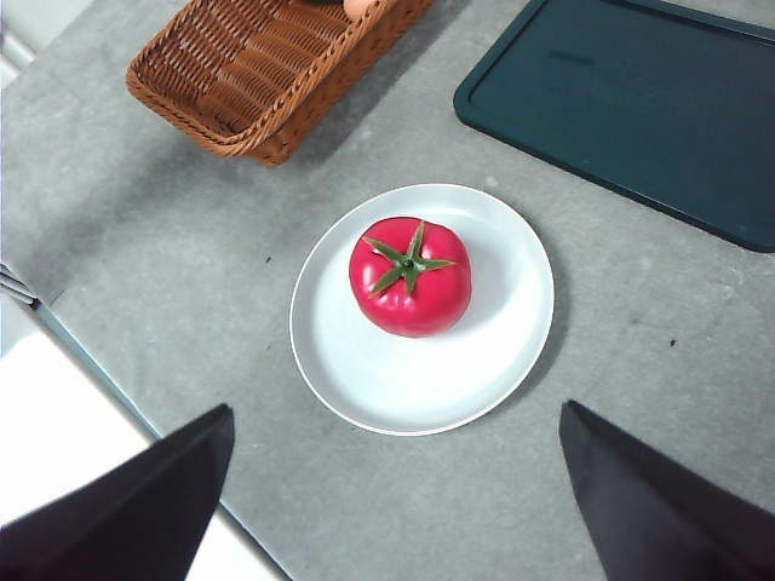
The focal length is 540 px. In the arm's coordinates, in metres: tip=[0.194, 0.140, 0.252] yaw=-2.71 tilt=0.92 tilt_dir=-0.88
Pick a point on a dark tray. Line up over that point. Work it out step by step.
Dark tray: pixel (642, 96)
Where the gripper would land: (523, 527)
Offset right in the picture ≈ 0.119 m
Offset up in the picture ≈ 0.288 m
Picture right, in the arm's axes = (cos(yaw), sin(yaw)) = (cos(-2.71), sin(-2.71)) = (-0.908, -0.418)
Picture up, in the arm's axes = (-sin(yaw), cos(yaw)) = (0.418, -0.908)
Move = offset right × picture right + offset up × picture up = 0.119 × (-0.908, -0.418) + 0.288 × (0.418, -0.908) = (0.012, -0.311) m
Target = tip + move = (0.194, 0.140) + (0.012, -0.311) = (0.206, -0.171) m
Distance to move = √(0.012² + (-0.311)²) = 0.311 m
Lined up to begin with (within 0.02 m)? 0.311 ≥ 0.02, so no
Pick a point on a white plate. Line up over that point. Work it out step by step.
White plate: pixel (391, 384)
Where the gripper would land: (523, 527)
Offset right in the picture ≈ -0.077 m
Offset up in the picture ≈ 0.089 m
Picture right, in the arm's axes = (cos(yaw), sin(yaw)) = (cos(-2.71), sin(-2.71)) = (-0.908, -0.418)
Picture up, in the arm's axes = (-sin(yaw), cos(yaw)) = (0.418, -0.908)
Move = offset right × picture right + offset up × picture up = -0.077 × (-0.908, -0.418) + 0.089 × (0.418, -0.908) = (0.107, -0.049) m
Target = tip + move = (0.194, 0.140) + (0.107, -0.049) = (0.301, 0.091) m
Distance to move = √(0.107² + (-0.049)²) = 0.118 m
Lined up to begin with (within 0.02 m)? 0.118 ≥ 0.02, so no
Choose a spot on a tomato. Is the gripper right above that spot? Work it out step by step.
Tomato: pixel (409, 266)
Where the gripper would land: (523, 527)
Offset right in the picture ≈ -0.044 m
Offset up in the picture ≈ 0.139 m
Picture right, in the arm's axes = (cos(yaw), sin(yaw)) = (cos(-2.71), sin(-2.71)) = (-0.908, -0.418)
Picture up, in the arm's axes = (-sin(yaw), cos(yaw)) = (0.418, -0.908)
Move = offset right × picture right + offset up × picture up = -0.044 × (-0.908, -0.418) + 0.139 × (0.418, -0.908) = (0.098, -0.108) m
Target = tip + move = (0.194, 0.140) + (0.098, -0.108) = (0.292, 0.032) m
Distance to move = √(0.098² + (-0.108)²) = 0.146 m
Lined up (within 0.02 m)? 0.146 ≥ 0.02, so no
